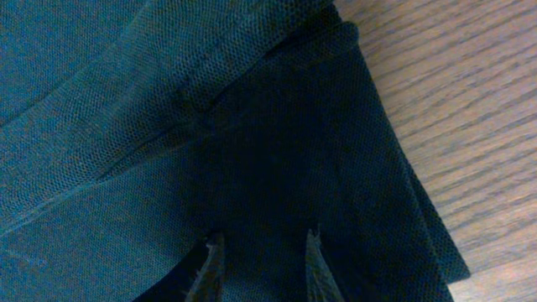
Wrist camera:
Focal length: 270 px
[request] Moving forward 3.5 centimeters along where it's aimed, does the hand stay short of the garment @ (195, 124)?
A: Yes B: No
[reply] B
[request] Gripper-frame vertical error to the garment @ (195, 124)?
A: 4 centimeters down B: 4 centimeters up
[reply] B
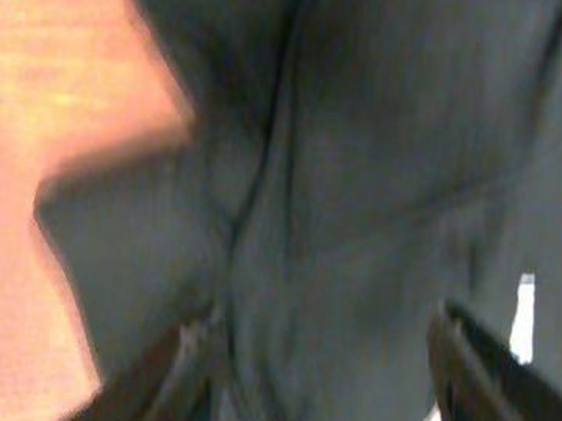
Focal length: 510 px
[request] Moving forward 37 centimeters along where it's aimed, does the hand stay short of the garment @ (493, 52)?
A: No B: Yes
[reply] A
[request] Gripper-frame vertical error to the garment @ (493, 52) (centimeters)?
[reply] 1 centimeter up
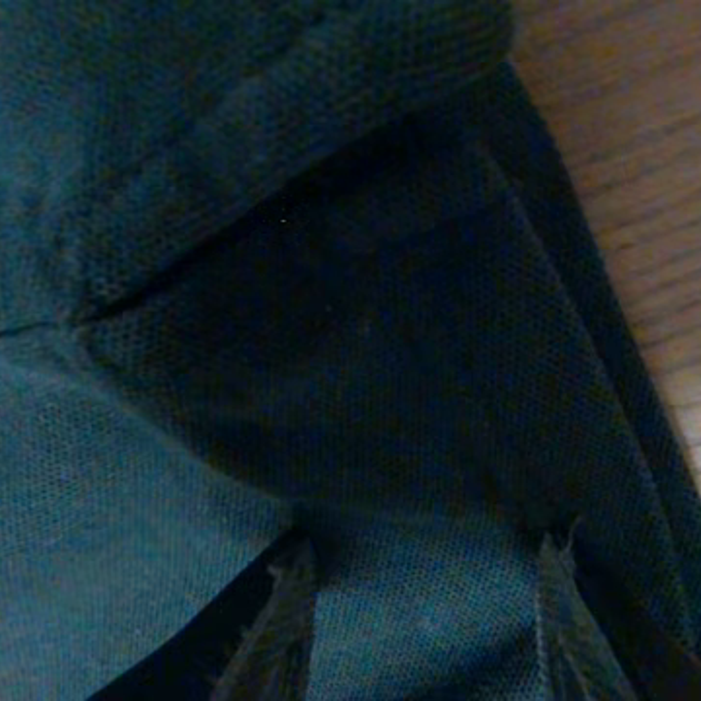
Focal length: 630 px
[request] Moving forward 2.4 centimeters along where it's aimed, does the hand stay short of the garment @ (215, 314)?
A: Yes B: No
[reply] B
[request] Gripper-frame vertical error to the garment?
A: 4 centimeters down B: 4 centimeters up
[reply] B
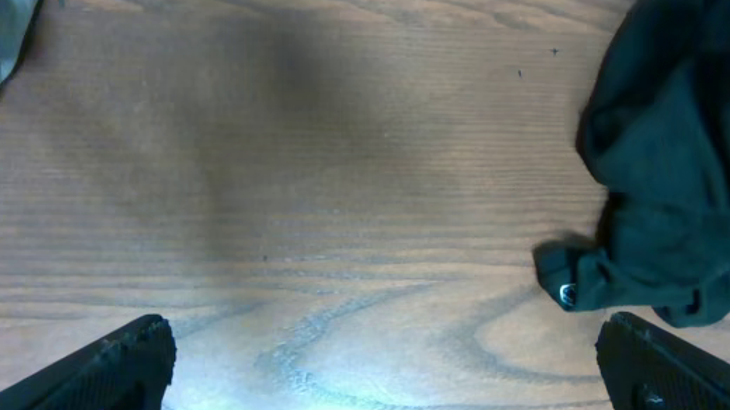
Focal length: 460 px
[request] Moving forward 10 centimeters along where it's aimed, does the hand stay short of the garment @ (708, 127)?
A: Yes B: No
[reply] A
